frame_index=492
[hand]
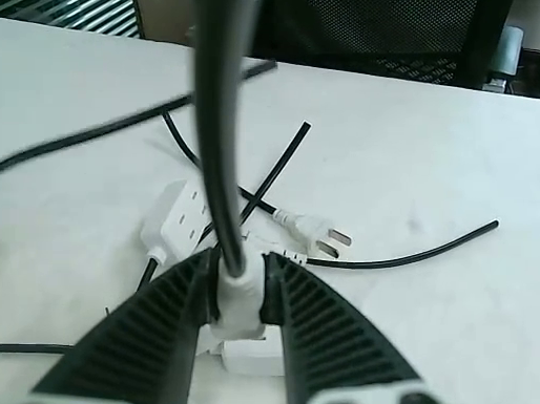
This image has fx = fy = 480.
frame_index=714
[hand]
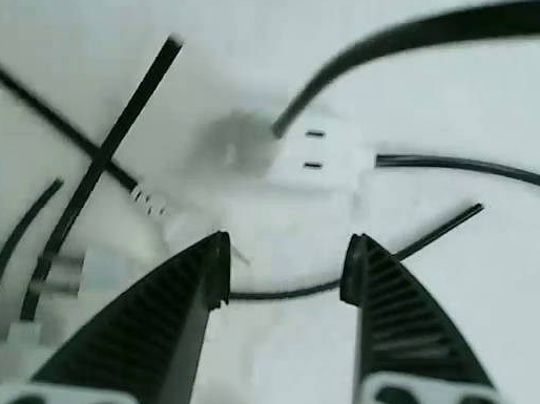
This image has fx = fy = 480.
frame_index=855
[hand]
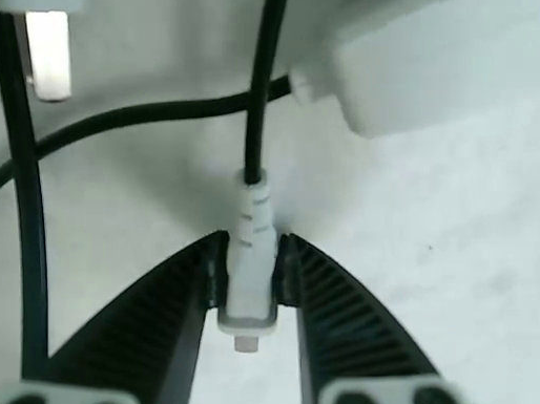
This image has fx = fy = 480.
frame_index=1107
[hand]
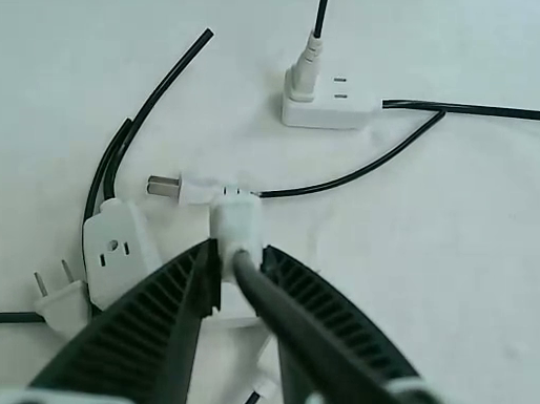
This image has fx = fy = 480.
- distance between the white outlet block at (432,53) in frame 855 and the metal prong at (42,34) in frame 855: 67 mm
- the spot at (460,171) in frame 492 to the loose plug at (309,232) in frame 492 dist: 127 mm
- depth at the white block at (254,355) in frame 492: 224 mm
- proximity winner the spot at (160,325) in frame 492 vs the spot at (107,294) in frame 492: the spot at (160,325) in frame 492
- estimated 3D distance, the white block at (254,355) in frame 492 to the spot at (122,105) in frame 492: 273 mm
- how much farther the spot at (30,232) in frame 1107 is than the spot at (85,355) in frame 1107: 158 mm
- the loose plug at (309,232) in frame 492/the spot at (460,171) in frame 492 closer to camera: the loose plug at (309,232) in frame 492
